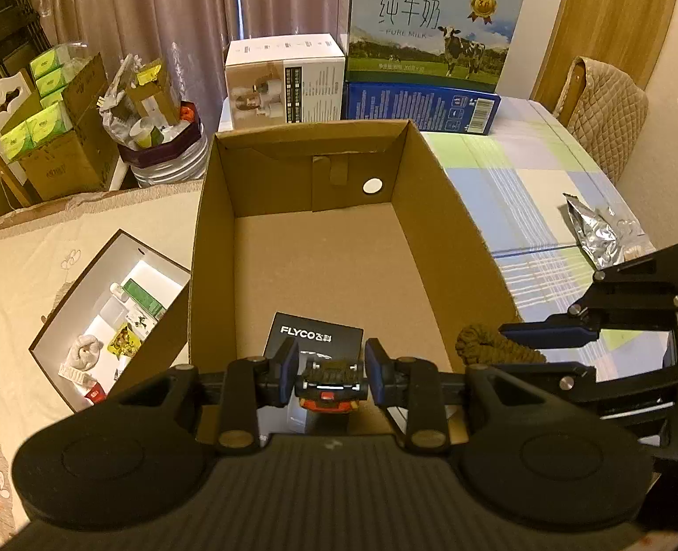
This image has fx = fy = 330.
**What's the distance to the checked tablecloth located at [541, 185] from the camera position? [millimetres]**
487 millimetres

**Point to a white box.**
[285, 90]

**How far is the spot at pixel [526, 408] away from the spot at pixel [131, 399]? [millimetres]**
99 millimetres

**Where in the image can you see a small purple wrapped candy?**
Not found

**For this image, determine the depth of the spot at pixel [218, 159]. [millimetres]**
307 millimetres

**Is there a large open cardboard box in this image? True or false?**
True

